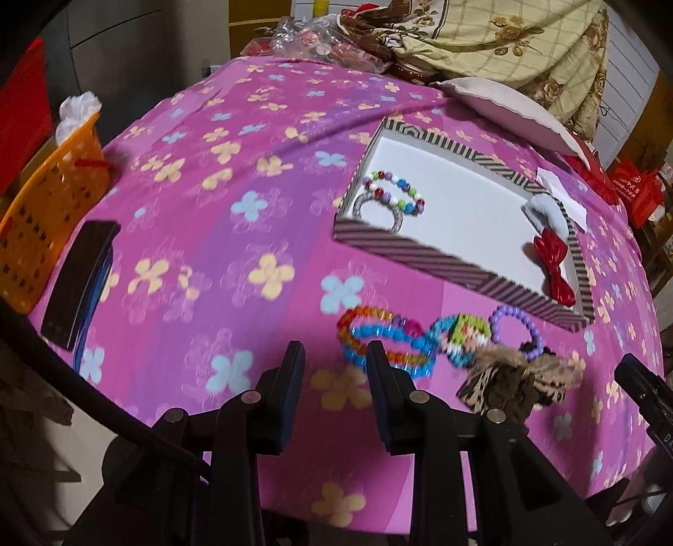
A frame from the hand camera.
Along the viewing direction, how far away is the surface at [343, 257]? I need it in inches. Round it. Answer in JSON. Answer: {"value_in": 9}
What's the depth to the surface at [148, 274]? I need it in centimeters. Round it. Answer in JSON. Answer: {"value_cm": 20}
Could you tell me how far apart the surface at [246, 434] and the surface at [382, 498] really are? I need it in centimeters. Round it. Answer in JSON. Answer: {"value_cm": 15}
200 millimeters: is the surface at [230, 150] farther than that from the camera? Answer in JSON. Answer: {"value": true}
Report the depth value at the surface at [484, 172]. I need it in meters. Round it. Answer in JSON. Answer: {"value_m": 0.33}
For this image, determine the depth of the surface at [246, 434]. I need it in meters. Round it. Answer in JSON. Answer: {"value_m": 0.06}
